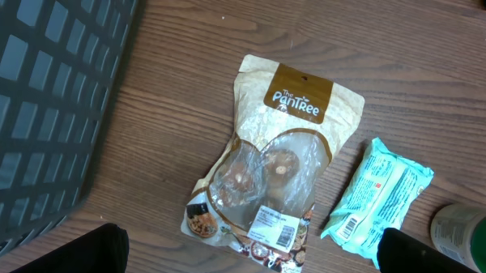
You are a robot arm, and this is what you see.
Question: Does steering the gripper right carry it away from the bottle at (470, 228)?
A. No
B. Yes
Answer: A

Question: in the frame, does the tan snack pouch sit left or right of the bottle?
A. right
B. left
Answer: B

